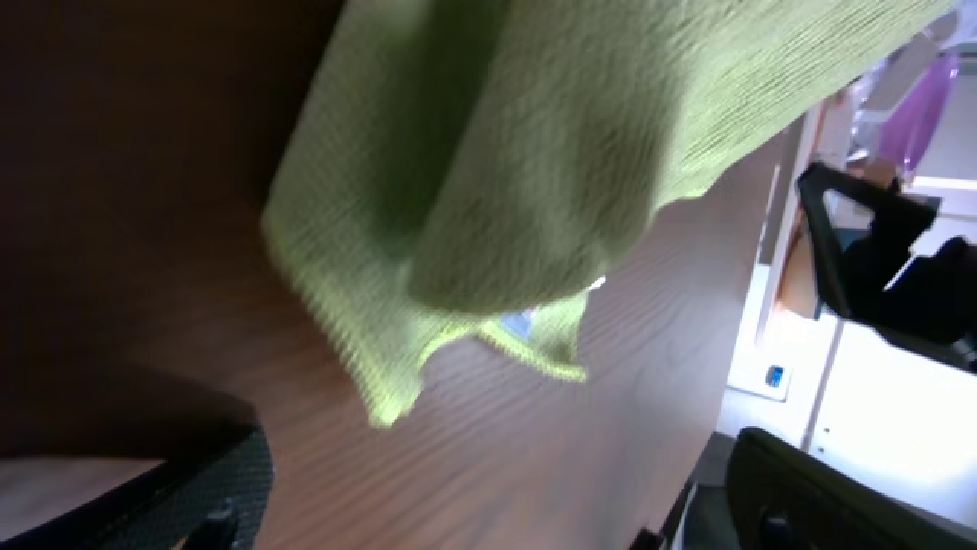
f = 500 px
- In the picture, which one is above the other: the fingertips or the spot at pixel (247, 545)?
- the fingertips
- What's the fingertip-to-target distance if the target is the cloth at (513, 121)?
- 6.1 cm
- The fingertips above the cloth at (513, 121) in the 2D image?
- no
